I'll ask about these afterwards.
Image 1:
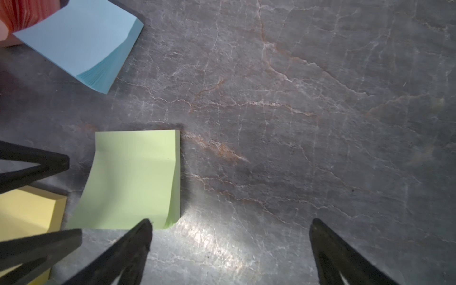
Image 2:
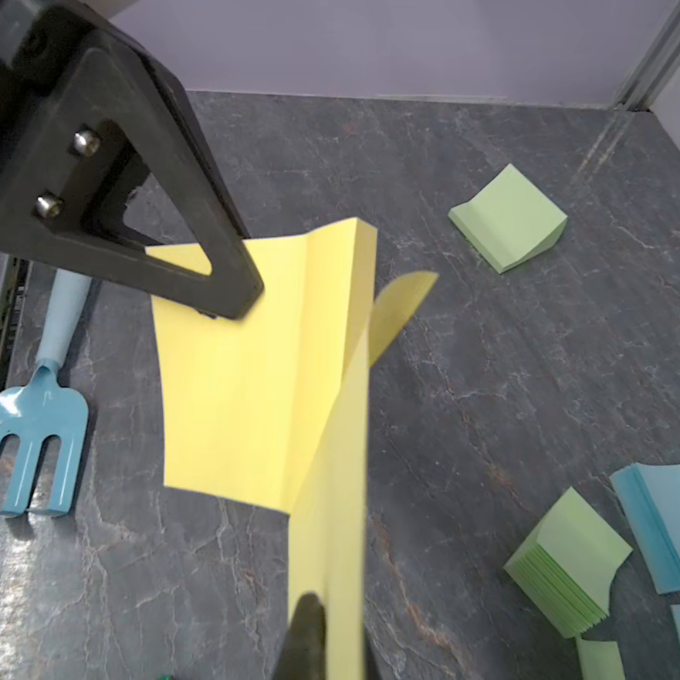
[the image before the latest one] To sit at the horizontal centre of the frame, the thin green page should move right.
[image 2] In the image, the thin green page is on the right.
